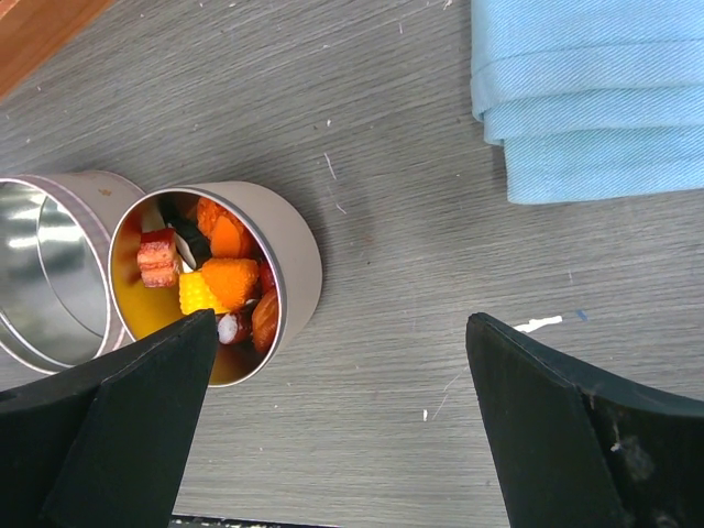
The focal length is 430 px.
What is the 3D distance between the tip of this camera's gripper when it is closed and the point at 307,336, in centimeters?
14.5

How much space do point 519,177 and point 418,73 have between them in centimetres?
8.0

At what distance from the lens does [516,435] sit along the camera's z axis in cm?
10.6

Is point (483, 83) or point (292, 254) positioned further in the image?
point (292, 254)

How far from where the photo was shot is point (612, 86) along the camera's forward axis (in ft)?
0.533

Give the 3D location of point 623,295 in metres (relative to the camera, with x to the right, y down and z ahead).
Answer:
(0.142, 0.013, 0.220)

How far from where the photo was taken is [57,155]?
1.073 ft

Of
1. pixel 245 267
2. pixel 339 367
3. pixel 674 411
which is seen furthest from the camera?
pixel 339 367

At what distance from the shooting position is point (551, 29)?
16.7cm

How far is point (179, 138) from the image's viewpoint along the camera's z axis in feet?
0.939

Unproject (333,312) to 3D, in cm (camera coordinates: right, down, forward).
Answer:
(-0.8, 2.8, 27.9)

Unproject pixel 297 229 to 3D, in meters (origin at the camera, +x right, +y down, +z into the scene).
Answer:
(-0.027, -0.022, 0.241)

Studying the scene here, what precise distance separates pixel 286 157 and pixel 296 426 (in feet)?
0.619

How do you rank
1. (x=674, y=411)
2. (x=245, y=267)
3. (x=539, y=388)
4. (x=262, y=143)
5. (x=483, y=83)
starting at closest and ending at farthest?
1. (x=674, y=411)
2. (x=539, y=388)
3. (x=483, y=83)
4. (x=245, y=267)
5. (x=262, y=143)

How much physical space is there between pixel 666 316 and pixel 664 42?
0.131m

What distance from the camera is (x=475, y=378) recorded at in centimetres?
13.9

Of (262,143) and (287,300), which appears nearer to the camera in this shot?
(287,300)

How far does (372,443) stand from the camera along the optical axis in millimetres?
294

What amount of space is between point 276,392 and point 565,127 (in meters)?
0.244

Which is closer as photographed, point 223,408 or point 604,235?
point 604,235

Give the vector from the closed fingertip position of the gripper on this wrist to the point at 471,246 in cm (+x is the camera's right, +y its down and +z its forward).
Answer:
(7.1, -3.0, 9.0)

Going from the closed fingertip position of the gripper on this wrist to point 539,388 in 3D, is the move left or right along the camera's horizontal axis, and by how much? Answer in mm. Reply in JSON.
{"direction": "right", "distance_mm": 44}

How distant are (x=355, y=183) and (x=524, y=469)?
7.25 inches

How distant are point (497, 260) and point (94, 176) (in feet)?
0.868

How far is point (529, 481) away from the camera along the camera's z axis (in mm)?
98

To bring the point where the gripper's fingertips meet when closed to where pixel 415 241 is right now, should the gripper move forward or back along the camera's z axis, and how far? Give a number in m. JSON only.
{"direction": "forward", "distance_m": 0.100}

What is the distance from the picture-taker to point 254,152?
270 millimetres
